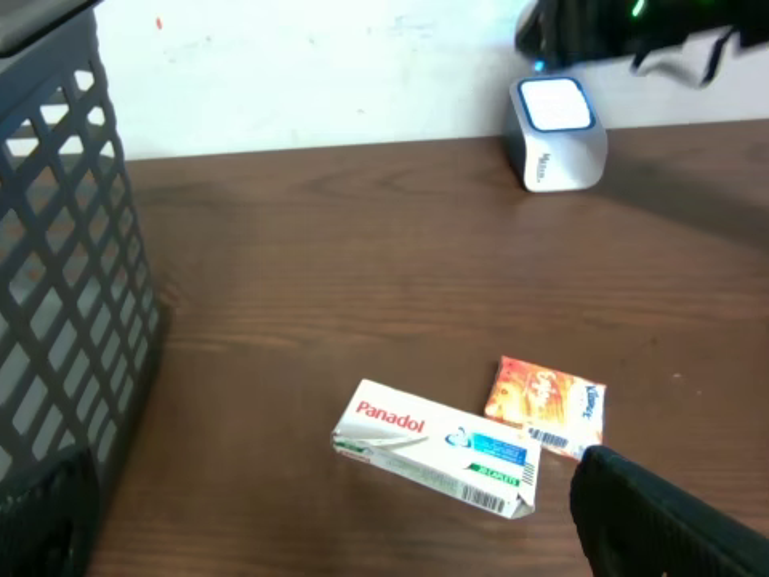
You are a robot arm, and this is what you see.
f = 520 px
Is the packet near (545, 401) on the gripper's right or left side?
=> right
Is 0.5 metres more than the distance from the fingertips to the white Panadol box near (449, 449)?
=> yes
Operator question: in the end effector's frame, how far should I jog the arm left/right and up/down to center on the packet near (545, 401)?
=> right 0.142 metres and down 0.149 metres
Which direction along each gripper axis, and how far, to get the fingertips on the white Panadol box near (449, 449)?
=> right 0.074 metres, down 0.166 metres and forward 0.182 metres
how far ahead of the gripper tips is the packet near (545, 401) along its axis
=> about 0.210 metres
